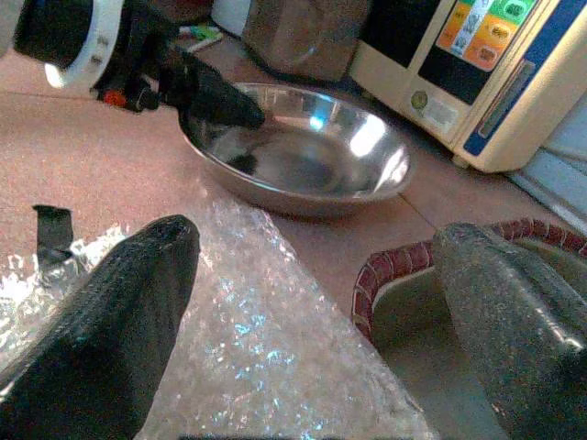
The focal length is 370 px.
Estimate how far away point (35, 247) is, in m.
0.157
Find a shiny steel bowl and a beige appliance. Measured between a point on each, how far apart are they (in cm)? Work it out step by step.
Shiny steel bowl: pixel (323, 158), depth ≈ 30.6 cm
Beige appliance: pixel (488, 73), depth ≈ 33.2 cm
Difference across the image ≈ 17.4 cm
Depth difference = 33.2 − 30.6 = 2.6 cm
Total distance = √(difference across the image² + depth difference²) = √(17.4² + 2.6²) = 17.6 cm
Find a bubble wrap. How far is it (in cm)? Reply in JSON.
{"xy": [268, 361], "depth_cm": 11.7}
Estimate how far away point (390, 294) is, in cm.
24.6
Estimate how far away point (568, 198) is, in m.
0.427
